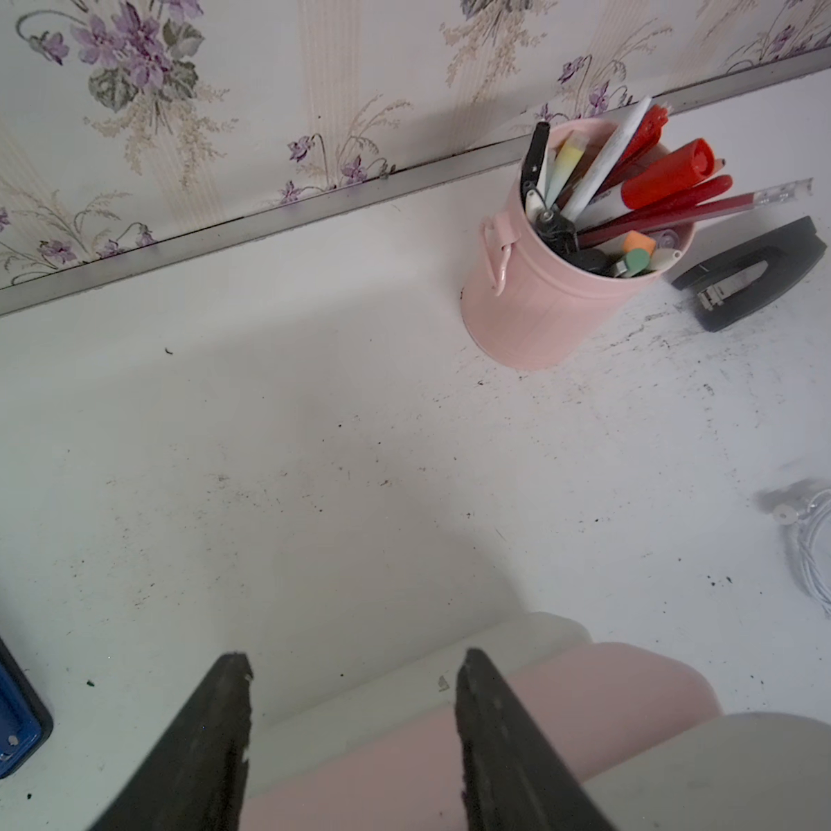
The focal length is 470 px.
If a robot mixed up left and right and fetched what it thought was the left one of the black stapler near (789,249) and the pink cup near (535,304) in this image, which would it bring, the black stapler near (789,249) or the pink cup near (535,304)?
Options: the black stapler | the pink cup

the black stapler

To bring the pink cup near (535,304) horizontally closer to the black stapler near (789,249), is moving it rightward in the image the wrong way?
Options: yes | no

no

